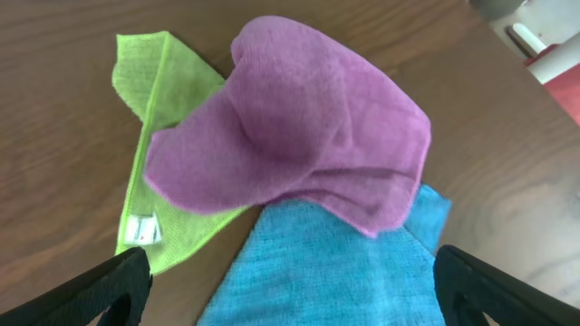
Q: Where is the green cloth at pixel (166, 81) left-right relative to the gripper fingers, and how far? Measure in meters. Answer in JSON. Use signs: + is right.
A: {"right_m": -0.110}
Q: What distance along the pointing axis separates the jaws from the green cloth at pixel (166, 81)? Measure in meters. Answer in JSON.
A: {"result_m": 0.197}
